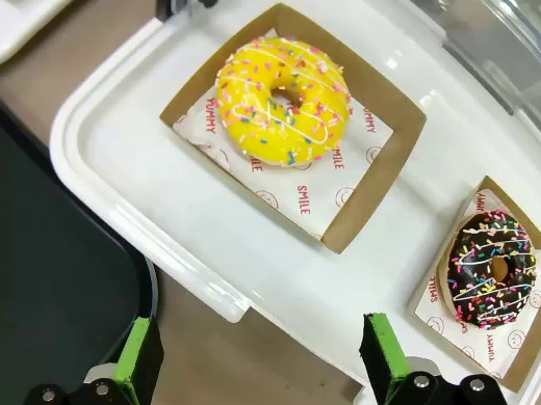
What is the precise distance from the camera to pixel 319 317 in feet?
0.827

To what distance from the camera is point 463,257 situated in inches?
9.55

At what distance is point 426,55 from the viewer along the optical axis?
30.9 cm

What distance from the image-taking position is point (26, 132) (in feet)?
0.763

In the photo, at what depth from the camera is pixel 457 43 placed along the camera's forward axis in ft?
0.951

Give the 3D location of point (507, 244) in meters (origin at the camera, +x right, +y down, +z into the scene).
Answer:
(0.179, 0.032, 0.246)

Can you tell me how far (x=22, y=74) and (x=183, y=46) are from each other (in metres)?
0.136

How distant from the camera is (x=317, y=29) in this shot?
10.09 inches

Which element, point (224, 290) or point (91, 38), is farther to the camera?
point (91, 38)

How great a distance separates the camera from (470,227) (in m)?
0.250

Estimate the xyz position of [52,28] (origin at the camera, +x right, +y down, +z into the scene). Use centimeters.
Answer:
(-18.4, -14.5, 25.6)

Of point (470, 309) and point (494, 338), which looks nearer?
point (470, 309)

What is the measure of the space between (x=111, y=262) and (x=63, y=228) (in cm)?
4.2

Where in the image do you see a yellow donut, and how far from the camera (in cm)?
(281, 102), 25.4 cm

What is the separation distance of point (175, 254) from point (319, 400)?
147mm

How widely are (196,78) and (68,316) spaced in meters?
0.182

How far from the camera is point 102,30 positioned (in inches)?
10.36

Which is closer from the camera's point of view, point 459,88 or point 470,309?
point 470,309
